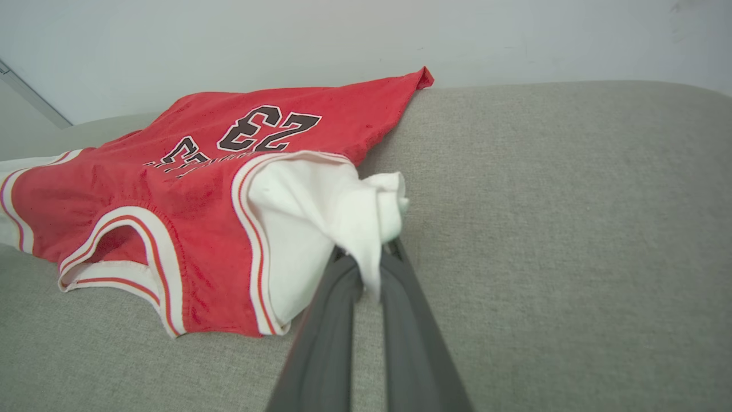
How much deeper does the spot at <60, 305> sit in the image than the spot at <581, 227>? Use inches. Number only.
1.1

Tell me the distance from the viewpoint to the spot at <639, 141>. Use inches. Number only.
9.1

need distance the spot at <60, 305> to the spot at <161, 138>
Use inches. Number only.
7.6

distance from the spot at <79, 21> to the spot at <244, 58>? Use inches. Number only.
13.9

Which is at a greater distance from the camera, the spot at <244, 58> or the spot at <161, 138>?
spot at <244, 58>

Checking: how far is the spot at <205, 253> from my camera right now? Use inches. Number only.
6.8

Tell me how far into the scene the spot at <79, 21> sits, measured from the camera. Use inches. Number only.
20.5

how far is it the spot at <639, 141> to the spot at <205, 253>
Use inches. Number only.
13.8

